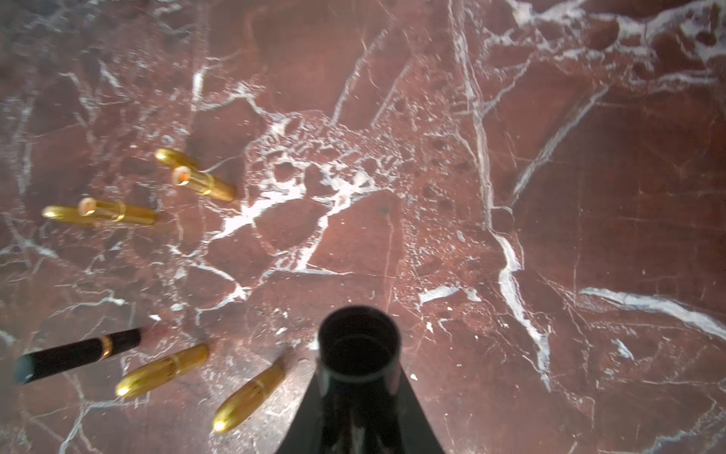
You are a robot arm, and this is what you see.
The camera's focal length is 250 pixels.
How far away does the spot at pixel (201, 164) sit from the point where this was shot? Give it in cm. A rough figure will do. 28 cm
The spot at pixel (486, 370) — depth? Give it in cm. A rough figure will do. 20 cm
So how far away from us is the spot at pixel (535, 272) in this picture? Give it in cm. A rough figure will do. 21 cm
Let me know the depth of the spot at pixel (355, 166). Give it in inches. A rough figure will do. 10 in
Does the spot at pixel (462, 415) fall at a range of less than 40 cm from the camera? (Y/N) Y
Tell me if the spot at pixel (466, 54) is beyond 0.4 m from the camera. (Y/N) N
